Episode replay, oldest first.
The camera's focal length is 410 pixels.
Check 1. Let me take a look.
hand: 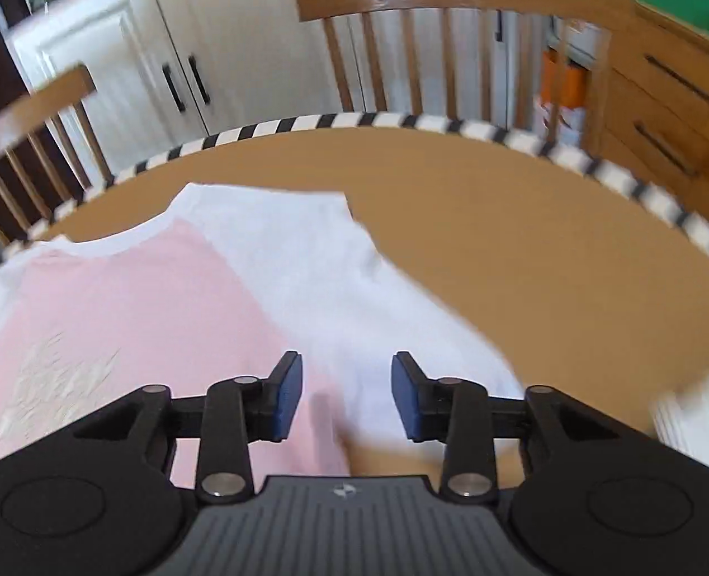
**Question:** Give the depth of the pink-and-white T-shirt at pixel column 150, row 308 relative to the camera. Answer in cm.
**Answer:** 28.1 cm

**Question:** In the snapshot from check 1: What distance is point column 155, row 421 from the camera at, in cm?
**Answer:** 7.4 cm

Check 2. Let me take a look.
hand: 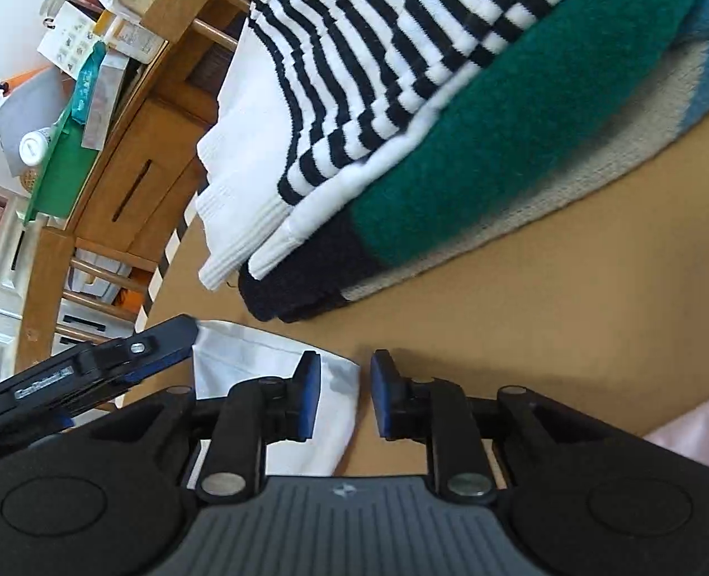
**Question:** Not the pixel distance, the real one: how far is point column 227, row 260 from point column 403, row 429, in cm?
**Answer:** 11.6 cm

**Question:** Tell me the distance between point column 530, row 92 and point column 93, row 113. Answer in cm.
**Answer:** 74.1 cm

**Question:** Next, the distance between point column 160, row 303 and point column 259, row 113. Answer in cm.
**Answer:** 24.6 cm

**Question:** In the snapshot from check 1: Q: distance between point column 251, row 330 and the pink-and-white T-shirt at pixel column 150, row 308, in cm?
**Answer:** 8.9 cm

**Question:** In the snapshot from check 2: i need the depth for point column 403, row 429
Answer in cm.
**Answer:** 9.4 cm

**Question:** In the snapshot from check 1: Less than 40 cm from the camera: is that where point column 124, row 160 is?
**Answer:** no

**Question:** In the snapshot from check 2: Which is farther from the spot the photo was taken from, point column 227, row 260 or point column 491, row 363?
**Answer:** point column 227, row 260

